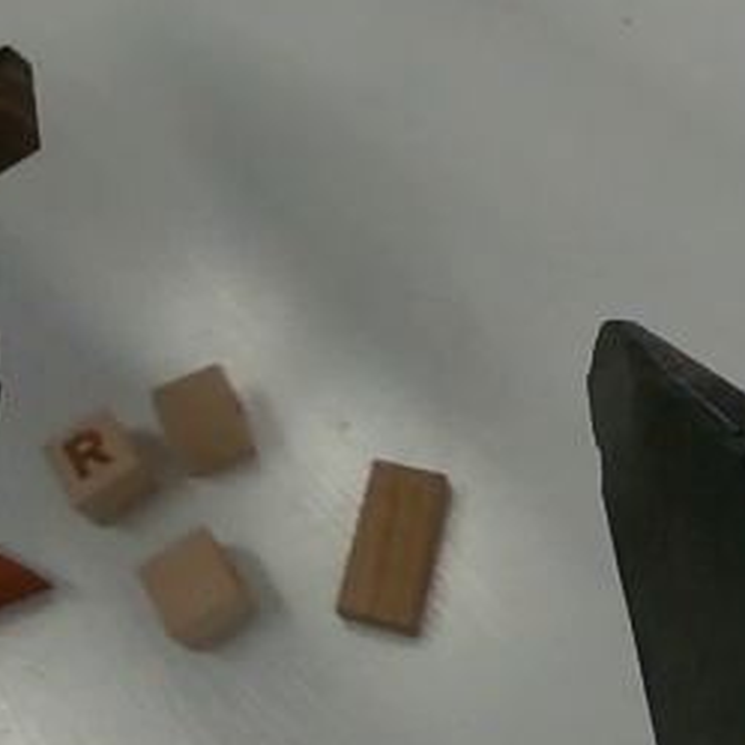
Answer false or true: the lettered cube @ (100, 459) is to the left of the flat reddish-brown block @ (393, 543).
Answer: true
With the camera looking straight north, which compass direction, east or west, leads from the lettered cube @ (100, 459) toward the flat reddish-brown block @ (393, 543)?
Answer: east
